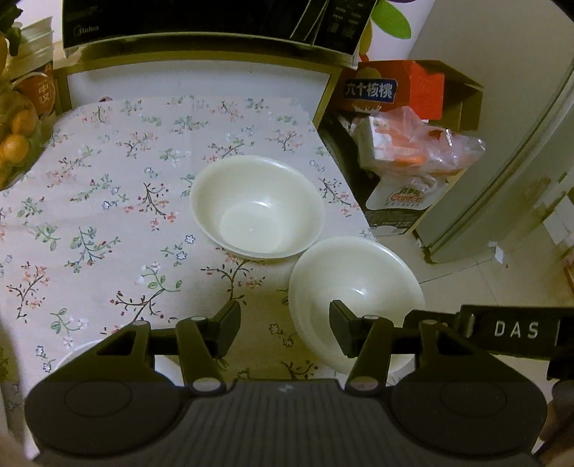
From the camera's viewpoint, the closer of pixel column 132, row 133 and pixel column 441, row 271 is pixel column 132, row 133.
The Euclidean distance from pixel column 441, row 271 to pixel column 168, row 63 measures 90.0 cm.
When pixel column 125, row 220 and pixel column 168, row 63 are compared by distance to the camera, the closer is pixel column 125, row 220.
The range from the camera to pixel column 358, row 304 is 23.4 cm.
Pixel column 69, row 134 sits 25.7 cm from the camera.
